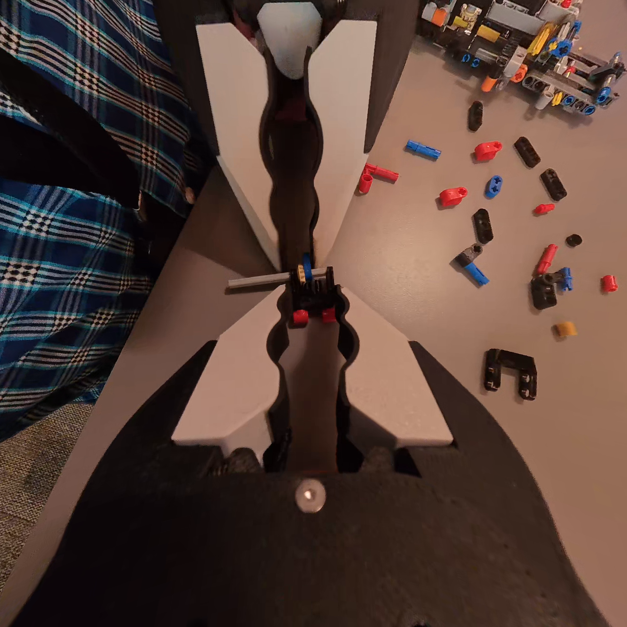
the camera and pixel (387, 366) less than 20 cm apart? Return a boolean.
true
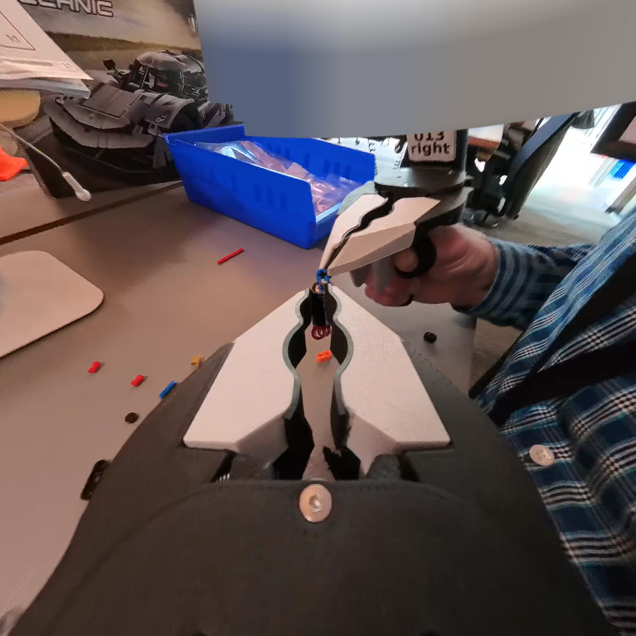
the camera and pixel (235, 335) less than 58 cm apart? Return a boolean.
true
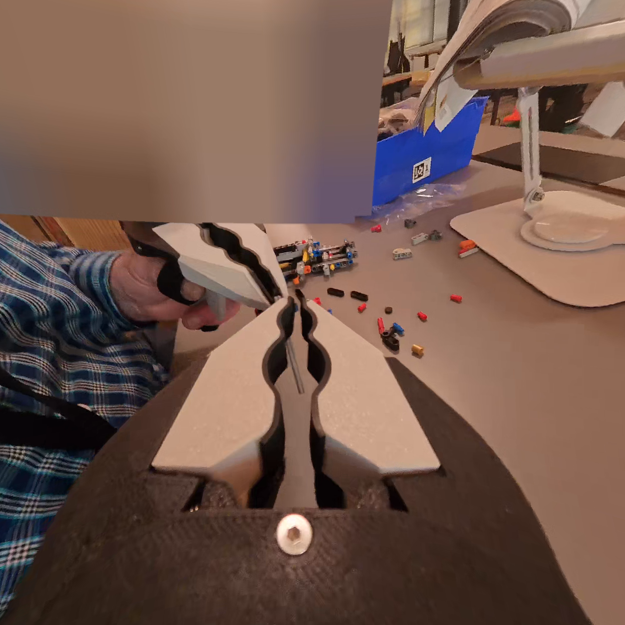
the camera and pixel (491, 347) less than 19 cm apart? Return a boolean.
false
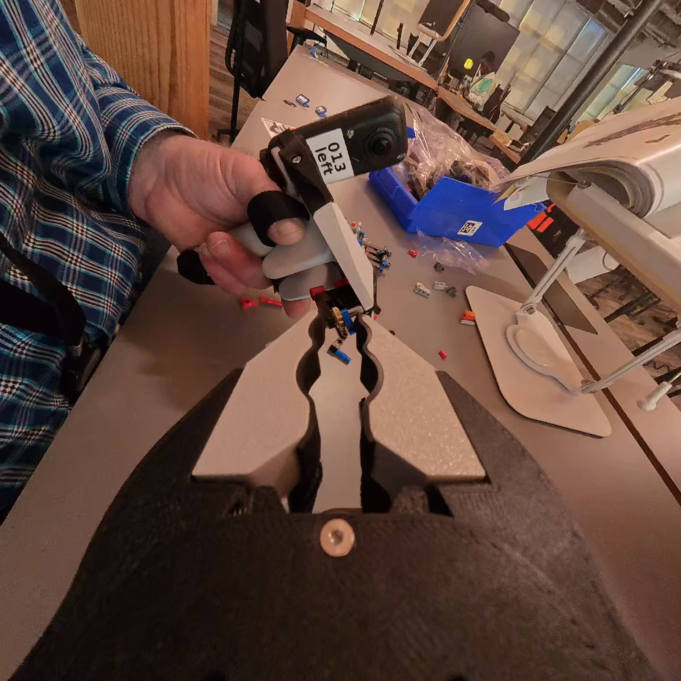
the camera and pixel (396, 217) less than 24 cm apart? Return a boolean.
false
